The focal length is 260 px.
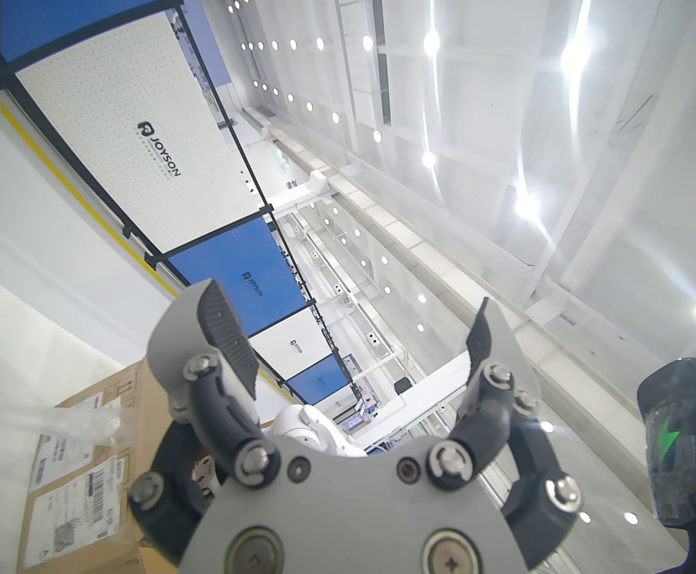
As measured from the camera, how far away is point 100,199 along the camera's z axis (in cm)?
187.9

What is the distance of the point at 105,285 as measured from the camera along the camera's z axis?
61.48 inches

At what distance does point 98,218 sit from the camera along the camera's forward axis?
1.764m

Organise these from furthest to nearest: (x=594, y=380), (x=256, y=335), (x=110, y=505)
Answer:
(x=594, y=380) > (x=256, y=335) > (x=110, y=505)

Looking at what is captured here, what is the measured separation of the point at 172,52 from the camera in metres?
1.514

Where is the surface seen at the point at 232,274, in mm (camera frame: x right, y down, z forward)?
(-1301, -131, 2741)

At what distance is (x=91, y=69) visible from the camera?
53.90 inches

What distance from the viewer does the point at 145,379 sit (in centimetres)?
33.3

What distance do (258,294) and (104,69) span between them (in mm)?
2220

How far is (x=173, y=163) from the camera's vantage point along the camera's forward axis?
74.56 inches

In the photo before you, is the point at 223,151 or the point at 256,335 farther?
the point at 256,335

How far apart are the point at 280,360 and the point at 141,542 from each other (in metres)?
4.068

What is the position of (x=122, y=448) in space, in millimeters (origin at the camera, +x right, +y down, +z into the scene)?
(-259, 180, 269)

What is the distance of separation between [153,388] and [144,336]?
1.816m

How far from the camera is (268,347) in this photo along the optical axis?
3.734 metres

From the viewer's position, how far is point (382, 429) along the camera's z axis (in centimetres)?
693.5

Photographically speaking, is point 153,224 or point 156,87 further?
point 153,224

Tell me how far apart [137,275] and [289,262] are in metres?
1.425

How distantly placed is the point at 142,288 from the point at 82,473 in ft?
7.066

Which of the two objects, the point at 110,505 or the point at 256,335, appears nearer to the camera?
the point at 110,505

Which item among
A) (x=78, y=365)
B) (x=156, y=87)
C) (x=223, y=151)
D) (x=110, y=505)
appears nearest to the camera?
(x=110, y=505)

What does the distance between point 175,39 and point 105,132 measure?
75.5cm

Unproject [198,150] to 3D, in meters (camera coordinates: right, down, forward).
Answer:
(-1.203, -1.046, 1.925)
